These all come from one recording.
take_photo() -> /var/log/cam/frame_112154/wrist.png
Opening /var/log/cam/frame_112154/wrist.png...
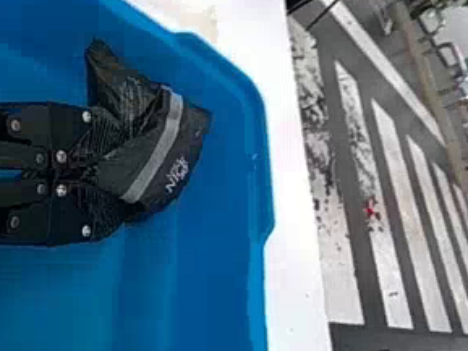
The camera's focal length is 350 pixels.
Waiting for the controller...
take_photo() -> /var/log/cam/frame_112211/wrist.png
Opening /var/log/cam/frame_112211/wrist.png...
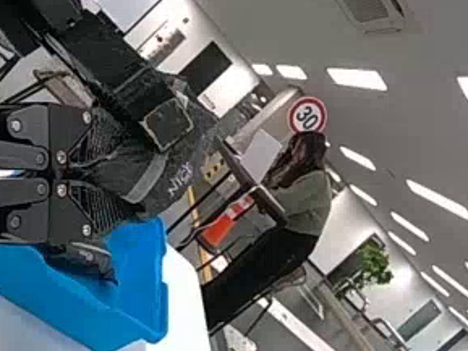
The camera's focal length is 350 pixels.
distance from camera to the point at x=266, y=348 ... 302.9 cm
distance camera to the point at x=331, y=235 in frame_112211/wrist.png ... 688.1 cm
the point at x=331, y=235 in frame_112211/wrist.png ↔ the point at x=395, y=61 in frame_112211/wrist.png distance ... 414.2 cm
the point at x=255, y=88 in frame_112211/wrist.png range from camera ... 703.0 cm
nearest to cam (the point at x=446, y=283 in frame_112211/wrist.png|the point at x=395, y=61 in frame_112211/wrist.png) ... The point at x=395, y=61 in frame_112211/wrist.png
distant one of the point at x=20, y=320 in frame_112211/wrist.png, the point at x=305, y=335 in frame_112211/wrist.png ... The point at x=305, y=335 in frame_112211/wrist.png
